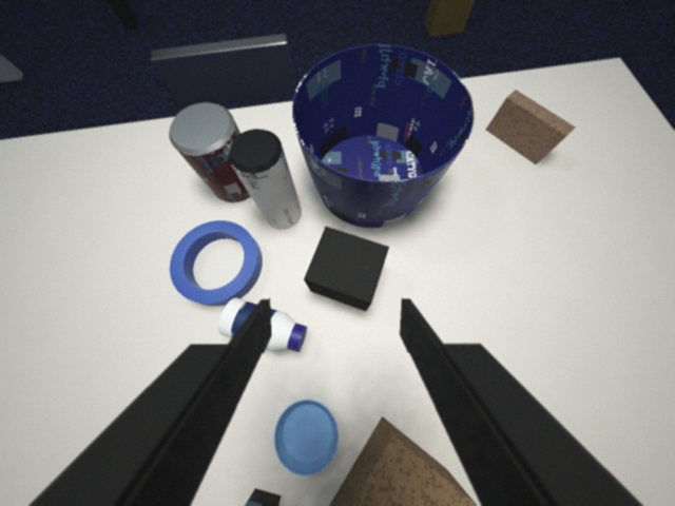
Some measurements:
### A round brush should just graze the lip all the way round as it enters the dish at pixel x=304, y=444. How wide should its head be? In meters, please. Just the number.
0.07

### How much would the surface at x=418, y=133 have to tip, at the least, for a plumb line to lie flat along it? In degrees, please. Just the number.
8

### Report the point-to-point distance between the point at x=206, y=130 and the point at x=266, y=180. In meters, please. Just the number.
0.10

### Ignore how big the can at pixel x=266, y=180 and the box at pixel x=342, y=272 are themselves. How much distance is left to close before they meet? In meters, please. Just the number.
0.06

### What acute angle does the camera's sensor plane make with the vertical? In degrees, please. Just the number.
71

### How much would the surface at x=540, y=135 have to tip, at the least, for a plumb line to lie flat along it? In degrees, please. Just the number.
0

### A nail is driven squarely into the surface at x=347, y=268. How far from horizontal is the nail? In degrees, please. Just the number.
90

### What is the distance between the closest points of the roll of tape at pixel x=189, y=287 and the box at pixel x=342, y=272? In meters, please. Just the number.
0.07

